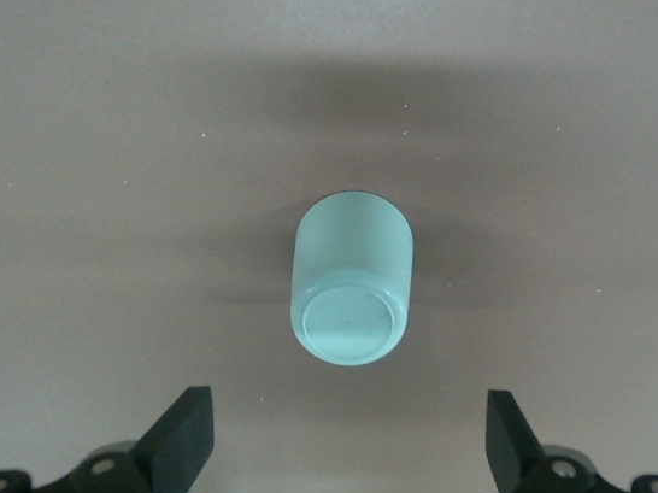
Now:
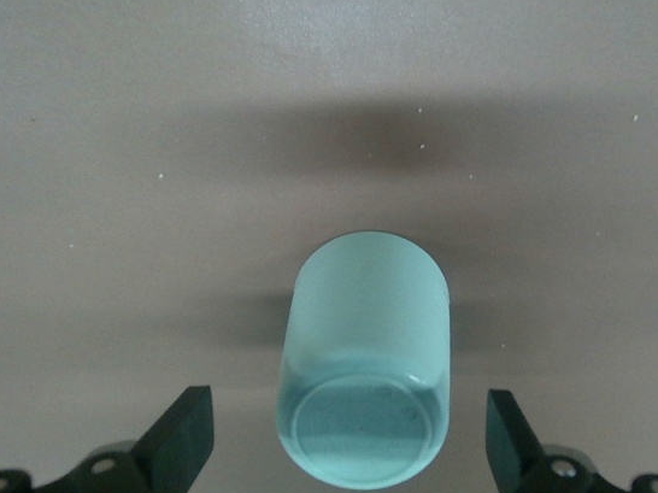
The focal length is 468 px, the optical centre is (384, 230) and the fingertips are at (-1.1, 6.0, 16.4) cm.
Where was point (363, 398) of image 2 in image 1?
[352, 301]
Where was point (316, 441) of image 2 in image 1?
[317, 329]
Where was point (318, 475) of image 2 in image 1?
[317, 353]
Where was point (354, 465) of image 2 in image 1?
[343, 346]
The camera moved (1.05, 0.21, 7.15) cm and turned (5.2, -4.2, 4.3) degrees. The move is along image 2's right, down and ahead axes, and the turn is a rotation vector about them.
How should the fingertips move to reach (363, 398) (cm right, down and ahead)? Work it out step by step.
Same point in image 1: (352, 301)
Lens distortion: small
Corrected for the turn = (352, 301) rotated by (-5.2, 4.2, -4.3) degrees = (393, 346)
Disparity in y = 346 - 398 = -52 px
Pixels from centre = 346 - 230 = 116 px
Depth = (focal length × move down - pixels from centre × move ahead) / disparity = (468 × 0.21 - 116 × 7.15) / (-52) = (98.28 - 829.4) / (-52) = -731.12 / (-52) = 14.1 cm
Right of the camera = (x - centre x) × depth / focal length = (363 - 384) × 14.1 / 468 = -0.6 cm
Down from the camera = (y - centre y) × depth / focal length = (398 - 230) × 14.1 / 468 = 5.1 cm
Offset = (right, down, depth) - fingertips = (-0.6, 5.1, 14.1) - (-1.1, 6.0, 16.4) = (0.5, -0.9, -2.3) cm
Would closing now pinch that exact spot? maybe
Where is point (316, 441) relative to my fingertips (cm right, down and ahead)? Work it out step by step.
Same point in image 1: (317, 329)
Lens distortion: small
Corrected for the turn = (317, 329) rotated by (-5.2, 4.2, -4.3) degrees = (360, 377)
Disparity in y = 377 - 441 = -64 px
Pixels from centre = 377 - 230 = 147 px
Depth = (focal length × move down - pixels from centre × move ahead) / disparity = (468 × 0.21 - 147 × 7.15) / (-64) = (98.28 - 1051.05) / (-64) = -952.77 / (-64) = 14.9 cm
Right of the camera = (x - centre x) × depth / focal length = (316 - 384) × 14.9 / 468 = -2.2 cm
Down from the camera = (y - centre y) × depth / focal length = (441 - 230) × 14.9 / 468 = 6.7 cm
Offset = (right, down, depth) - fingertips = (-2.2, 6.7, 14.9) - (-1.1, 6.0, 16.4) = (-1.1, 0.7, -1.5) cm
Would closing now pinch that exact spot? yes
